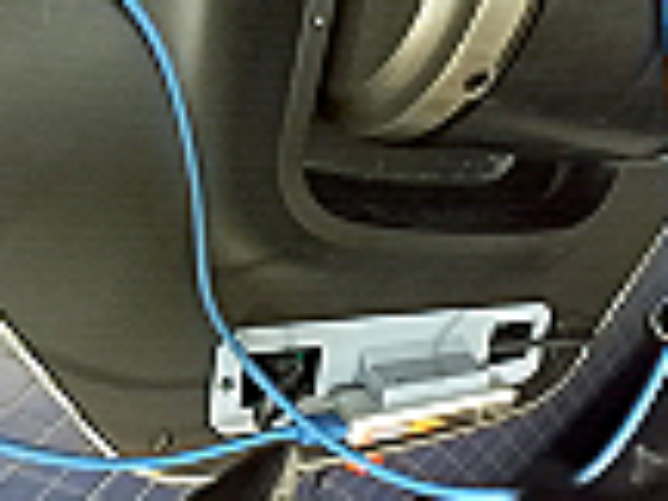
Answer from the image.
How far back from the lens is the point at (417, 34) (m)? Round it. About 0.16 m.
How far is the point at (572, 330) from me, looking through this camera (m)? Round it. About 0.37 m.
What's the depth to the point at (330, 27) (m)? Round it. About 0.19 m.
Report the point-to-point distance between the point at (633, 324) and the point at (442, 163). (in m) Round it. About 0.98 m.
Which is closer to where the photo was taken from, the point at (442, 163) or the point at (633, 324)? The point at (442, 163).
I'd like to know the distance between the point at (330, 27) and the point at (417, 34). (in m) Round it. About 0.04 m.
distance camera the point at (281, 46)
(in m) Round it. About 0.19 m.
